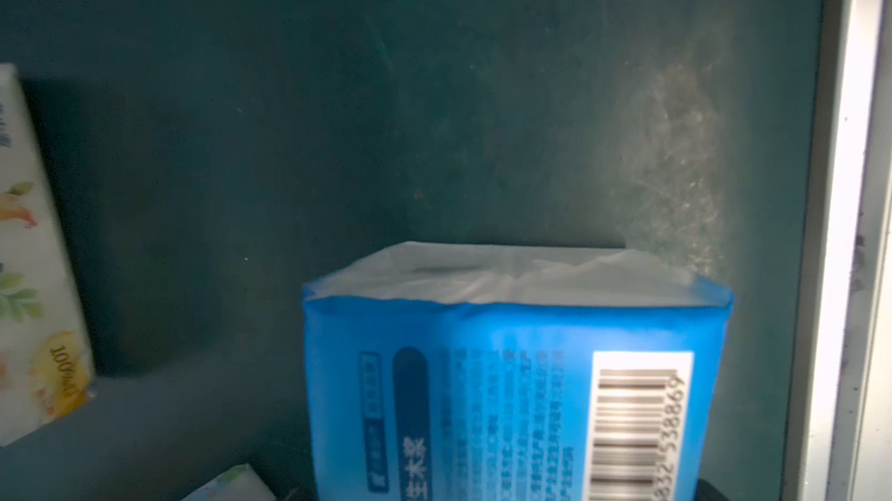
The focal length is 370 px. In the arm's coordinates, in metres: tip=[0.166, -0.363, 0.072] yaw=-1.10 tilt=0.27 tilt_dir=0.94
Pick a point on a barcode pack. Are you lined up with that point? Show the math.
Barcode pack: pixel (509, 375)
Going straight down, the gripper lands at: (499, 479)
Gap right in the picture ≈ 0.005 m
Gap up in the picture ≈ 0.036 m
Picture right, in the arm's axes = (cos(yaw), sin(yaw)) = (cos(-1.10), sin(-1.10)) = (0.454, -0.891)
Picture up, in the arm's axes = (-sin(yaw), cos(yaw)) = (0.891, 0.454)
Move = gap right × picture right + gap up × picture up = 0.005 × (0.454, -0.891) + 0.036 × (0.891, 0.454) = (0.034, 0.012) m
Target = tip + move = (0.166, -0.363) + (0.034, 0.012) = (0.200, -0.351) m
Length of the move = √(0.034² + 0.012²) = 0.036 m
Lined up (within 0.02 m)? 0.036 ≥ 0.02, so no
